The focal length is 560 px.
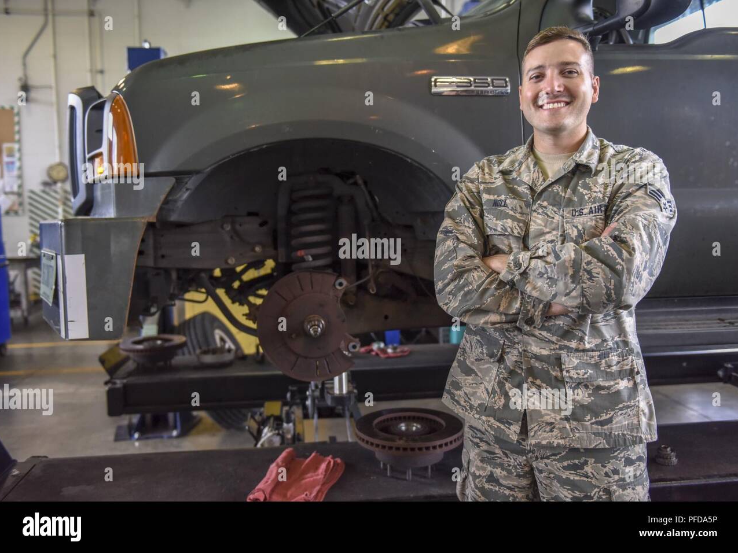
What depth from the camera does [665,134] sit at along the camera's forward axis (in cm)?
228

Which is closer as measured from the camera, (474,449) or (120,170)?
(474,449)

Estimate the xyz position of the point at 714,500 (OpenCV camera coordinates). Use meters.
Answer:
(1.32, 0.86, 2.14)

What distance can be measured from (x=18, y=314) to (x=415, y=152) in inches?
327

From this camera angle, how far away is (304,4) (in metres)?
2.91

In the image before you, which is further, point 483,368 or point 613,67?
point 613,67

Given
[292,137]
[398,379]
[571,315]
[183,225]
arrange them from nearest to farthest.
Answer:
[571,315] → [292,137] → [183,225] → [398,379]

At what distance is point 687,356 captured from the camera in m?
3.09

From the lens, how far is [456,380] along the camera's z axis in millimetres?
1607

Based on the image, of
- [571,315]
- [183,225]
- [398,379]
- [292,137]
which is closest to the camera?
[571,315]

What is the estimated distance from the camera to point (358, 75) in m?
2.06

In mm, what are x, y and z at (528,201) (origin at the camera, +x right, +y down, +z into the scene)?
(433, -204, 1518)

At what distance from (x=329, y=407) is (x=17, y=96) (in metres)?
8.99

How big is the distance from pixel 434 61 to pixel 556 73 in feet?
2.58

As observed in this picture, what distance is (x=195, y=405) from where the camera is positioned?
10.3 ft

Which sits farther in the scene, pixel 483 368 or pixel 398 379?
pixel 398 379

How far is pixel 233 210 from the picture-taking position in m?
2.40

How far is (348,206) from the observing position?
2410mm

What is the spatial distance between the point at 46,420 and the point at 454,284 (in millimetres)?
3784

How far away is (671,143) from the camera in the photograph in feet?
7.50

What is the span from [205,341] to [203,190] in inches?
91.1

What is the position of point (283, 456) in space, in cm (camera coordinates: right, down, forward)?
(-35, 75, 231)

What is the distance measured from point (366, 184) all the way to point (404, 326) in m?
0.74
